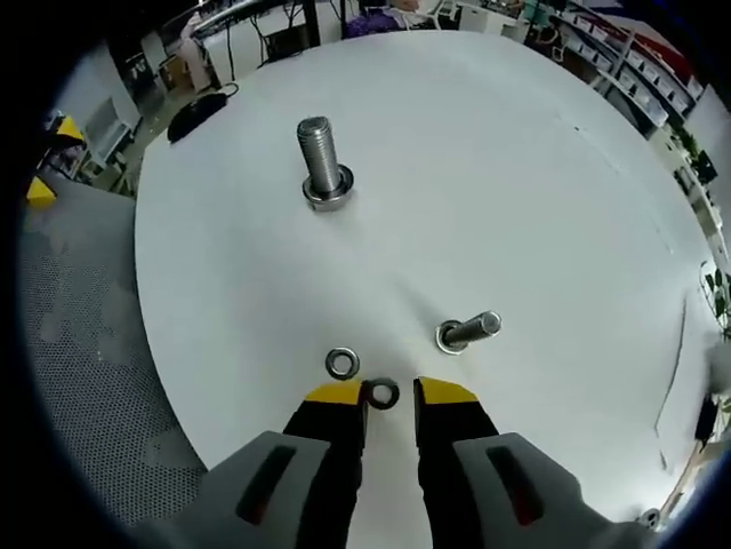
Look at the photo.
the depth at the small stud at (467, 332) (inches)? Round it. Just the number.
4

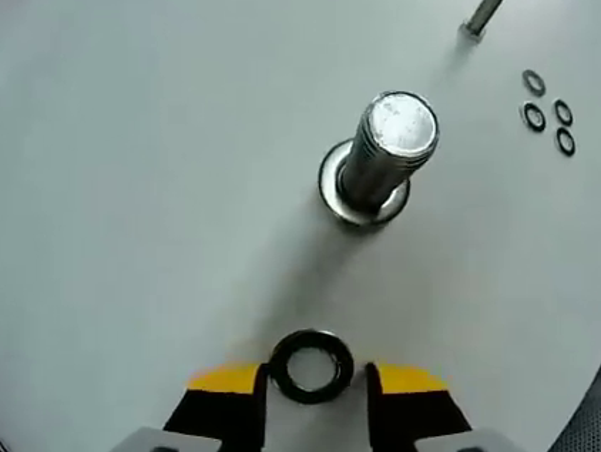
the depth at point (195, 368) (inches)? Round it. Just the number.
5

